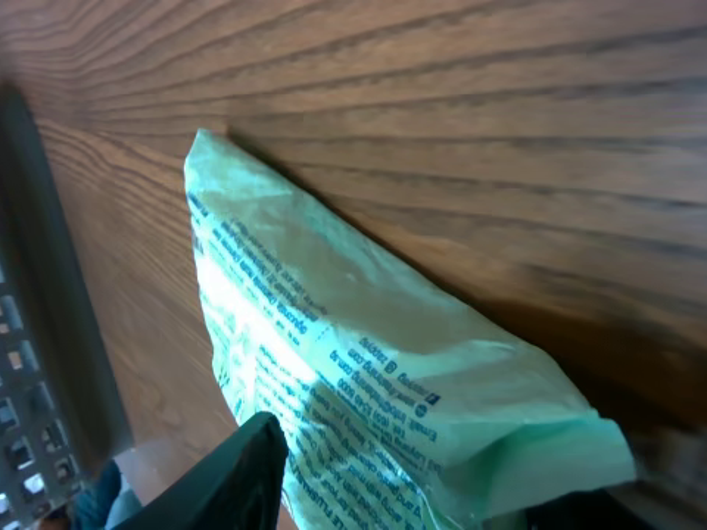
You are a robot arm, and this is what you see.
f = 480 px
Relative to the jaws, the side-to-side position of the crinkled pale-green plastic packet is 0.008 m right.
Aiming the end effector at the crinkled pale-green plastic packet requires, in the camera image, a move up.
